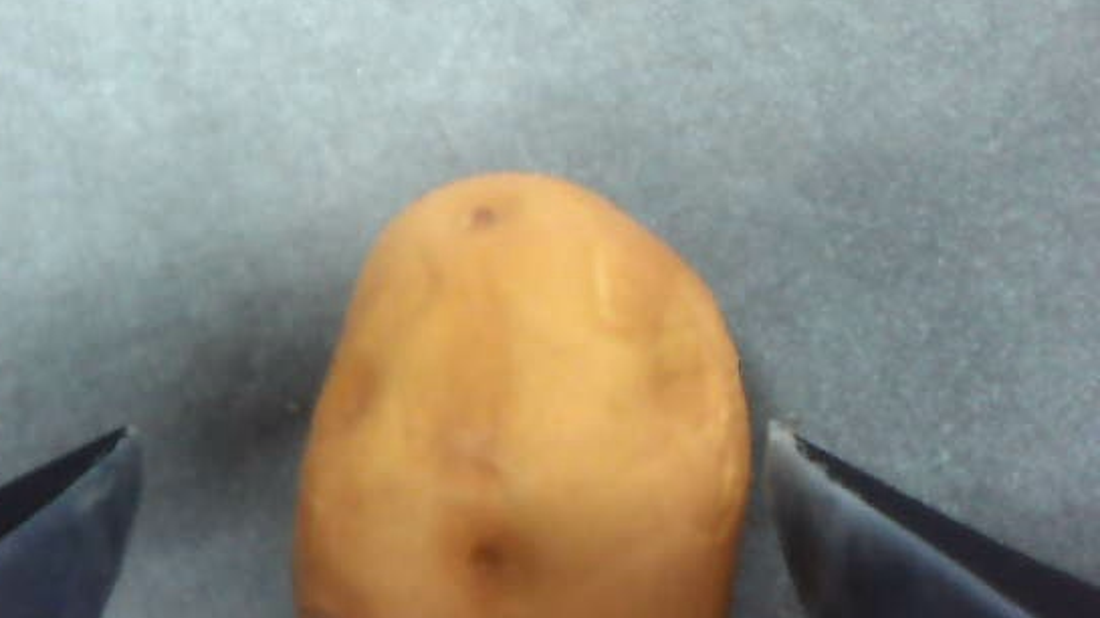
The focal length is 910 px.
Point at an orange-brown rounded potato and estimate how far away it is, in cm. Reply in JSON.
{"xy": [527, 465], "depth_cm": 10.6}
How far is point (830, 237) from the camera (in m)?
0.177
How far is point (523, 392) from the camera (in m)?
0.111
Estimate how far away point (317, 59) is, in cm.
19.9
